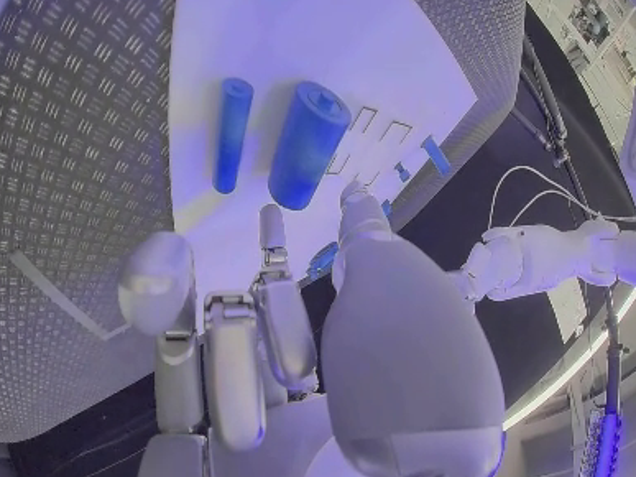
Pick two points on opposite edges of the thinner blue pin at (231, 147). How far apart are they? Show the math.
True size ≈ 5.0 cm
Edges: (227, 193), (238, 79)
Apparent size = √((238 - 227)² + (193 - 79)²) = 115 px
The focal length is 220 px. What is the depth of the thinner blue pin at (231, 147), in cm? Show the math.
Distance = focal length · true size / apparent size = 220 · 5.0 / 115 = 9.6 cm
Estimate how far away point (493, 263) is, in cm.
32.9
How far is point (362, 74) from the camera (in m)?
0.12
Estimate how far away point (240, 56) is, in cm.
7.4
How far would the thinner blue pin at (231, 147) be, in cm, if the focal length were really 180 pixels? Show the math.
Distance = focal length · true size / apparent size = 180 · 5.0 / 115 = 7.8 cm
